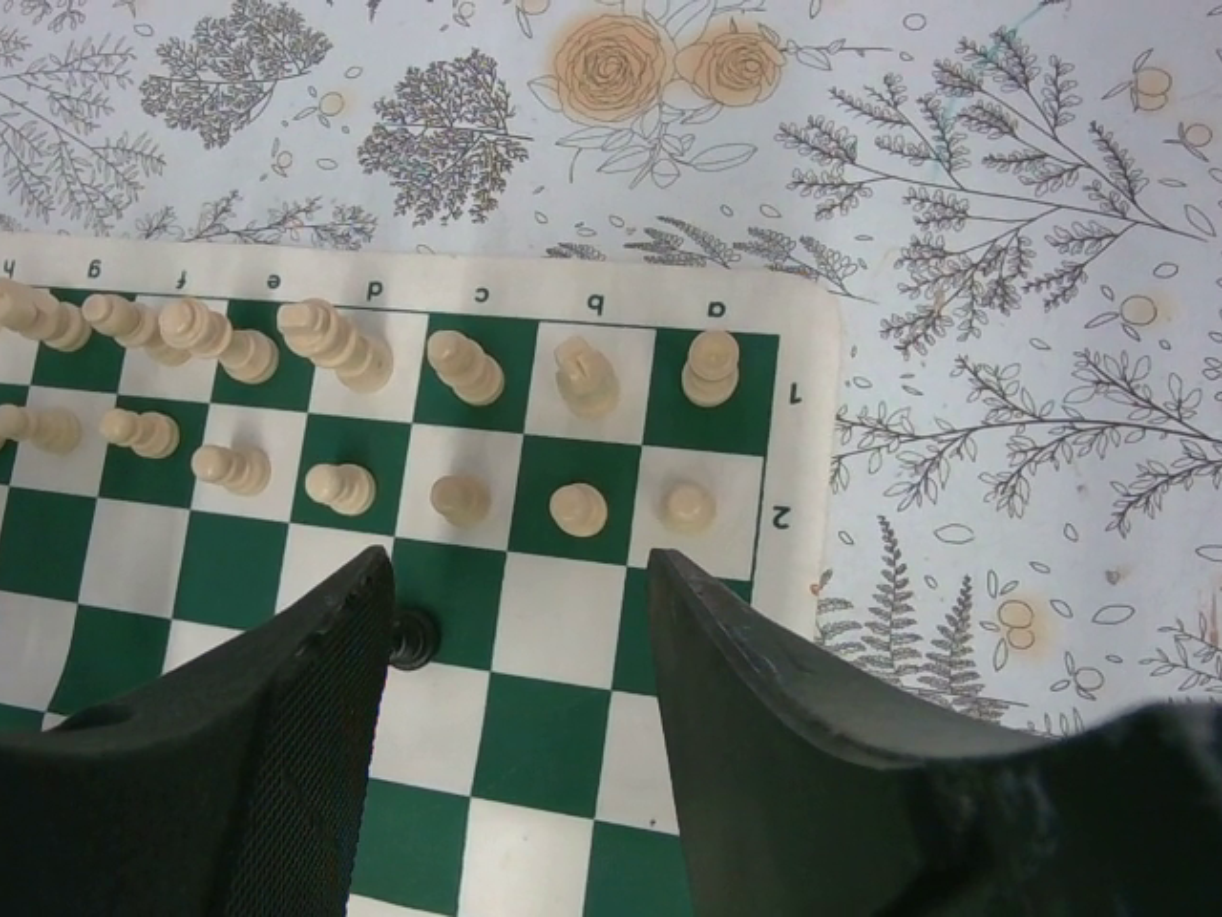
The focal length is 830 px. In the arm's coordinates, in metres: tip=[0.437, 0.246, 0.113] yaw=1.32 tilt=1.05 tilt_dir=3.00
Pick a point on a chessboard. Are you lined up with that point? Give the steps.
Chessboard: pixel (69, 564)
Going straight down, the gripper lands at: (593, 583)
Gap right in the image ≈ -0.182 m
Gap up in the image ≈ 0.009 m
Image right, in the arm's axes = (cos(yaw), sin(yaw)) = (cos(1.32), sin(1.32)) = (0.248, 0.969)
Image up, in the arm's axes = (-sin(yaw), cos(yaw)) = (-0.969, 0.248)
Move = gap right * image right + gap up * image up = -0.182 * (0.248, 0.969) + 0.009 * (-0.969, 0.248) = (-0.054, -0.174) m
Goal = tip + move = (0.437, 0.246) + (-0.054, -0.174) = (0.383, 0.072) m
Distance to move = sqrt((-0.054)^2 + (-0.174)^2) = 0.182 m
Lined up (within 0.02 m)? 0.182 >= 0.02, so no
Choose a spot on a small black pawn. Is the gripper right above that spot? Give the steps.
Small black pawn: pixel (413, 650)
Going straight down, the gripper lands at: (593, 583)
Gap right in the image ≈ -0.053 m
Gap up in the image ≈ -0.019 m
Image right, in the arm's axes = (cos(yaw), sin(yaw)) = (cos(1.32), sin(1.32)) = (0.248, 0.969)
Image up, in the arm's axes = (-sin(yaw), cos(yaw)) = (-0.969, 0.248)
Move = gap right * image right + gap up * image up = -0.053 * (0.248, 0.969) + (-0.019) * (-0.969, 0.248) = (0.005, -0.056) m
Goal = tip + move = (0.437, 0.246) + (0.005, -0.056) = (0.442, 0.190) m
Distance to move = sqrt(0.005^2 + (-0.056)^2) = 0.056 m
Lined up (within 0.02 m)? 0.056 >= 0.02, so no
